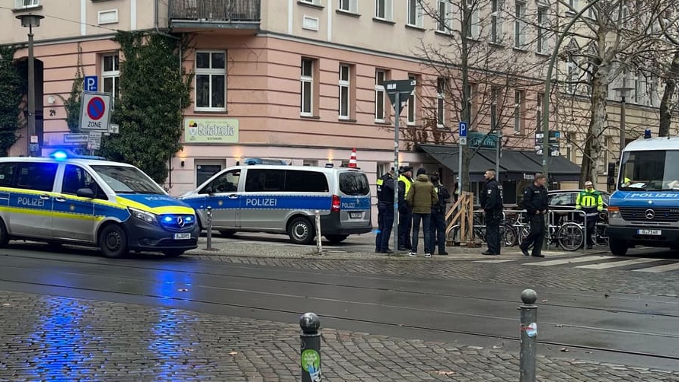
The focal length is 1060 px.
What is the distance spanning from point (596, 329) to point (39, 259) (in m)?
10.3

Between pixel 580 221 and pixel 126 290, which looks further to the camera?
pixel 580 221

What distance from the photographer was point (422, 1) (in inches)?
1451

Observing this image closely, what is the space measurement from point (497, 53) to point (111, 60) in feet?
55.9

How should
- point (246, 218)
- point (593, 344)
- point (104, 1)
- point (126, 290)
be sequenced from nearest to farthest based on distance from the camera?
1. point (593, 344)
2. point (126, 290)
3. point (246, 218)
4. point (104, 1)

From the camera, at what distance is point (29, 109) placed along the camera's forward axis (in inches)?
1070

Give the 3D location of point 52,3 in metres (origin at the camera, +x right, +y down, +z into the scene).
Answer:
(-9.02, -5.93, 32.78)

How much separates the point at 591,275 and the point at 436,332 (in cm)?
814

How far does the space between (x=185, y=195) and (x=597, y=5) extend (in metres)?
14.3

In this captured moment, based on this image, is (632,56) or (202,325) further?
(632,56)

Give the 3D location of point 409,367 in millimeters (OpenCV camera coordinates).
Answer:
(572, 1473, 9032)

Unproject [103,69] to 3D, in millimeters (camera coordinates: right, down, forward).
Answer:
(-7275, -3748, 32234)

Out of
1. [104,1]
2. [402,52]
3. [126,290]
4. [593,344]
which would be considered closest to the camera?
[593,344]

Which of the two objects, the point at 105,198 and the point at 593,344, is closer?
the point at 593,344

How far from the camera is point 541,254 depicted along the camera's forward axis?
2376cm

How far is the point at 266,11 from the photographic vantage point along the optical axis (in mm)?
30982

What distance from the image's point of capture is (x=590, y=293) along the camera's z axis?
15772 millimetres

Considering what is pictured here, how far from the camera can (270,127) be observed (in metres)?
31.1

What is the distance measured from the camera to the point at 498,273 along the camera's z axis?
18.7 metres

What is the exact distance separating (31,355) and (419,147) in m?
29.2

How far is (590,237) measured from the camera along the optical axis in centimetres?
2667

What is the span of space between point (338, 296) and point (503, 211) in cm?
1104

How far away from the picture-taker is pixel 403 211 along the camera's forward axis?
22.6m
